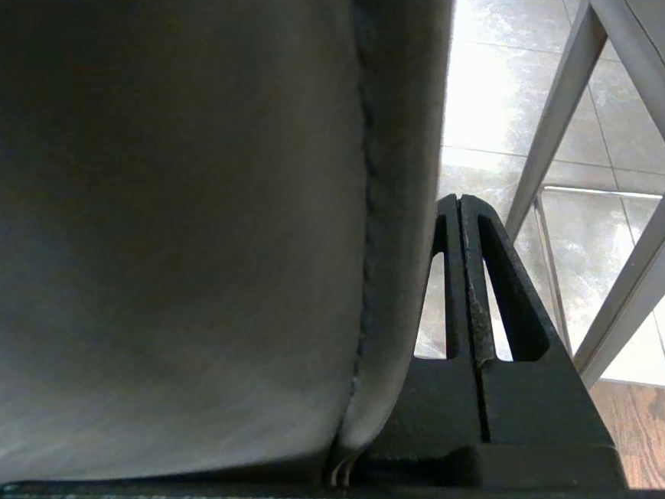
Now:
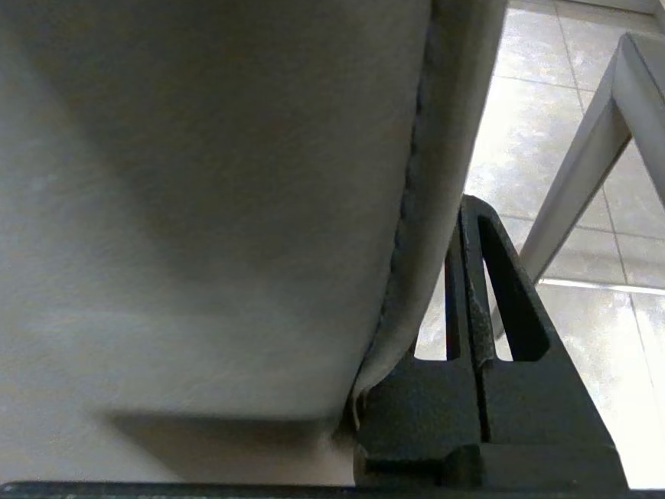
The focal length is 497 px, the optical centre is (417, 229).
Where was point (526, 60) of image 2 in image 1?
[532, 33]
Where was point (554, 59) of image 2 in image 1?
[558, 32]
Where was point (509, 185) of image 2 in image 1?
[519, 132]
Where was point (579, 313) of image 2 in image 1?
[581, 227]
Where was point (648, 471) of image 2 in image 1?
[640, 340]
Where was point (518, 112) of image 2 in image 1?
[527, 74]
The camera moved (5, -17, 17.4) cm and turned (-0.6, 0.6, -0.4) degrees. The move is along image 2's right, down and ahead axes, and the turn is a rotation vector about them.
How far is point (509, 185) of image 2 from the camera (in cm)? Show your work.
In image 1: (519, 132)
Lens distortion: small
Without the rotation = (519, 132) rotated by (0.6, -0.6, 0.4) degrees = (514, 127)
Parallax in y = 127 − 185 = -58 px
Pixels from centre = 127 − 229 = -102 px
Depth = (focal length × move down − pixels from centre × move ahead) / parallax = (497 × (-17) − (-102) × 17.4) / (-58) = (-8449 − (-1774.8)) / (-58) = -6674.2 / (-58) = 115.1 cm
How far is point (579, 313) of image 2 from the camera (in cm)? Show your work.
In image 1: (581, 227)
Lens distortion: small
Without the rotation = (581, 227) rotated by (0.6, -0.6, 0.4) degrees = (575, 223)
Parallax in y = 223 − 313 = -90 px
Pixels from centre = 223 − 229 = -6 px
Depth = (focal length × move down − pixels from centre × move ahead) / parallax = (497 × (-17) − (-6) × 17.4) / (-90) = (-8449 − (-104.4)) / (-90) = -8344.6 / (-90) = 92.7 cm
